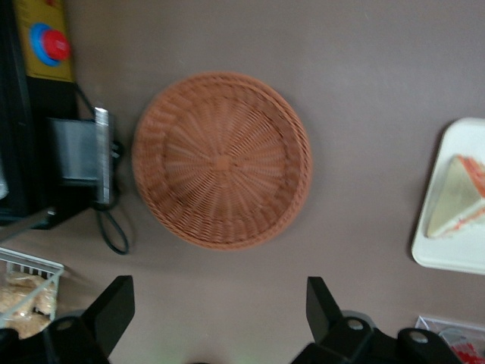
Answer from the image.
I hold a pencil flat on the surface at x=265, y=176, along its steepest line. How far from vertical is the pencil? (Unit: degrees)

87 deg.

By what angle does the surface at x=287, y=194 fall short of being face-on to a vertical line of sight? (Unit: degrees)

56 deg.

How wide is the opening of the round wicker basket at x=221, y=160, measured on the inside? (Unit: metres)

0.27 metres.

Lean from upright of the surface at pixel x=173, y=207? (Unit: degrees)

36 deg.

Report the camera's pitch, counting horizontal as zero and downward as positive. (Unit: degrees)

74 deg.

